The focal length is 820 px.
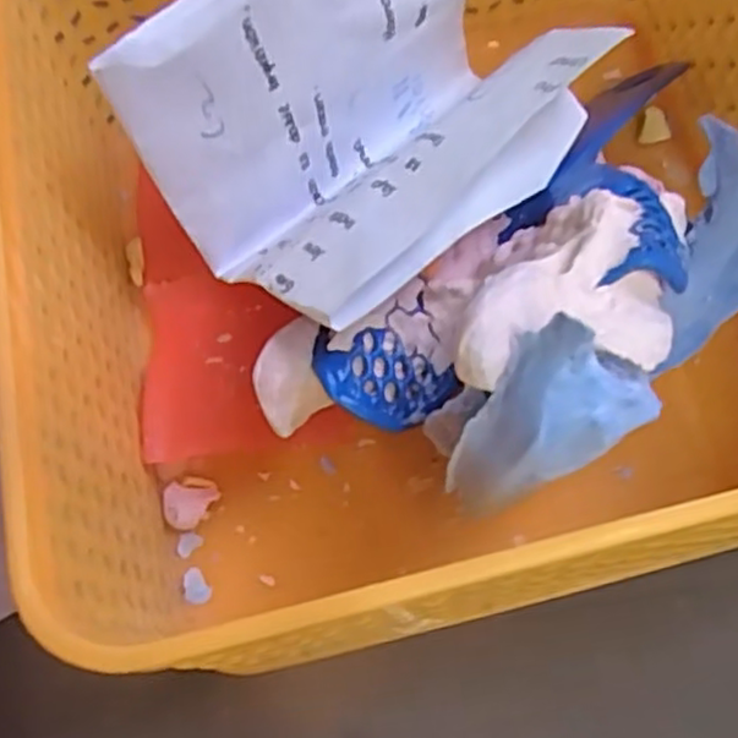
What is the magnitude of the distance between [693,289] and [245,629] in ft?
0.289

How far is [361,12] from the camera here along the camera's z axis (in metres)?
0.147

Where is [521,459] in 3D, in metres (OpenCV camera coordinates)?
(0.019, 0.011, 0.098)

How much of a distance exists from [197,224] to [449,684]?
0.320ft

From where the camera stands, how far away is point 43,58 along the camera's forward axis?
15.8 centimetres

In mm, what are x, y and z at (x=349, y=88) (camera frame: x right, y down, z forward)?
(-3, -54, 158)

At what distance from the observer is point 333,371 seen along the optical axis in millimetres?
134

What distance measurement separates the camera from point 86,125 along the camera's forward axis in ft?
0.574

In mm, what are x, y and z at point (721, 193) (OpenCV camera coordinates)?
(57, -28, 128)

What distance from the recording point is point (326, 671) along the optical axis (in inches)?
5.91

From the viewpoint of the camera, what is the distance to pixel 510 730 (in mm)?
146

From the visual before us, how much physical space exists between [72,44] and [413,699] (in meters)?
0.142

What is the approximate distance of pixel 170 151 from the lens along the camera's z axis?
0.145 metres

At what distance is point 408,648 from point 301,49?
109mm

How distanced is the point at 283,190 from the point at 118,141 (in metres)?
0.049

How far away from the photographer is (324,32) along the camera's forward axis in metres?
0.144

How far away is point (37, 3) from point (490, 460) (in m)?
0.120

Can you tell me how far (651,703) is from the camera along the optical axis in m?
0.145
